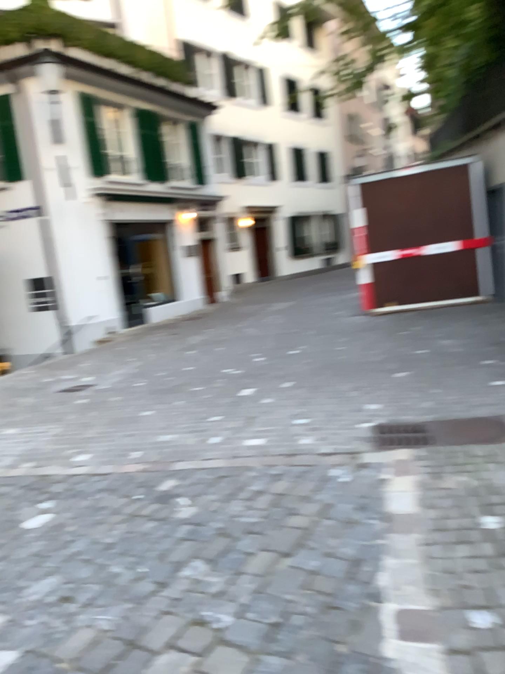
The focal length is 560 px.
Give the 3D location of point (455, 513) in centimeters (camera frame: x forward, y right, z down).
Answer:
(276, 101, 91)

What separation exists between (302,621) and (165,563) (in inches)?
30.9

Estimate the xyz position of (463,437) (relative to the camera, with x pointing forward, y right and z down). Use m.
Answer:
(3.77, 1.44, 0.73)

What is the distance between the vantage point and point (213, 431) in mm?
4547

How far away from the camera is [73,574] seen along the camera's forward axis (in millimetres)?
2623

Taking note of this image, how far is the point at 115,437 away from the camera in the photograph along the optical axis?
470 cm

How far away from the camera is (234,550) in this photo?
105 inches

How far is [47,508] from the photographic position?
136 inches

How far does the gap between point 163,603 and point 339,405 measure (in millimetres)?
2752

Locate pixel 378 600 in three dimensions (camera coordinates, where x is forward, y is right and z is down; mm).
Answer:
(2170, 498, 1057)

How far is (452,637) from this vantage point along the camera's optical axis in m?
1.93

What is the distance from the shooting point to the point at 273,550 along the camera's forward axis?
2615 mm

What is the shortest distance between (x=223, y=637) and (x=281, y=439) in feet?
7.08

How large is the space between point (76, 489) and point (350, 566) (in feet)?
6.69

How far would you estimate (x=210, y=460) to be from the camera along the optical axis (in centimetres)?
393

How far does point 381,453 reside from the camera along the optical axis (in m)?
3.68
